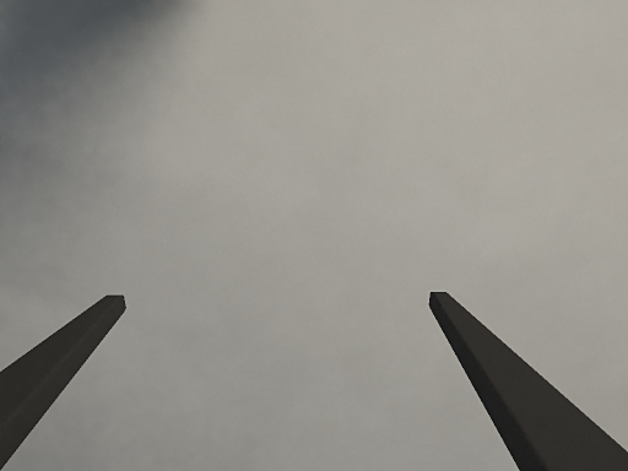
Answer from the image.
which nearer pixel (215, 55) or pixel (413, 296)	pixel (215, 55)
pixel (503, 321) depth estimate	27.1 centimetres
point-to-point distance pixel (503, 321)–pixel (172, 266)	21.9 centimetres
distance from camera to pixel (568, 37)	20.8 centimetres
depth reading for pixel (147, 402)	28.1 centimetres
